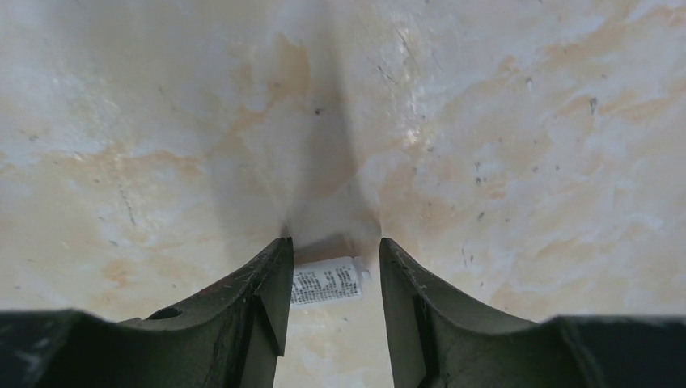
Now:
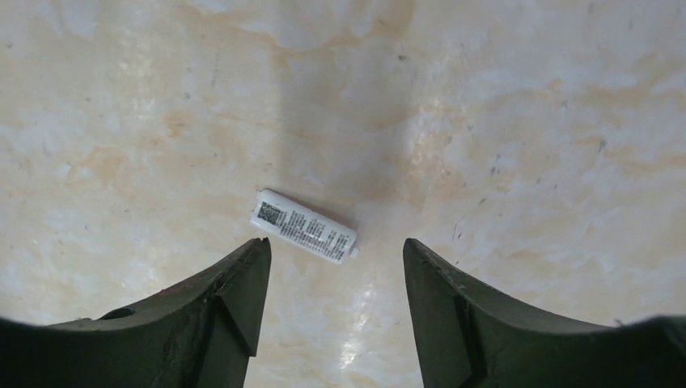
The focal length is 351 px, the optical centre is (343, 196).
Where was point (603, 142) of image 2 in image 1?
[593, 100]
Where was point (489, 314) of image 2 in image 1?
on the gripper
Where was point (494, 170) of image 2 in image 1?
[479, 179]
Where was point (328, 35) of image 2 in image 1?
[226, 124]
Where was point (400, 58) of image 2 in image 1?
[316, 113]
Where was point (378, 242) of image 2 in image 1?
hidden
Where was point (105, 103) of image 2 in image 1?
[38, 283]
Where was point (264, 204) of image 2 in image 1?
hidden
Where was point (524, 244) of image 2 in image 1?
[548, 238]
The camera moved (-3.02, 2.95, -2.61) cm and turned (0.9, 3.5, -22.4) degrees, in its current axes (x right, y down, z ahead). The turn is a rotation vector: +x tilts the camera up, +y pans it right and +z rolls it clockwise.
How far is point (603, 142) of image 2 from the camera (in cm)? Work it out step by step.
Match in image 1: (593, 100)
Lens distortion: small
Without the rotation = (593, 100) rotated by (-0.9, -3.5, 22.4) degrees = (578, 203)
Parallax in y = 203 − 142 = 61 px
Pixels from centre = 203 − 196 = 7 px
Depth = (focal length × move down − pixels from centre × move ahead) ÷ parallax = (351 × 2.95 − 7 × (-2.61)) ÷ 61 = (1035.45 − (-18.27)) ÷ 61 = 1053.72 ÷ 61 = 17.3 cm
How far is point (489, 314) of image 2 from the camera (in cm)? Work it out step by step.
Match in image 1: it moves with the camera, so can't triangulate
Depth by eye ≈ 7.1 cm
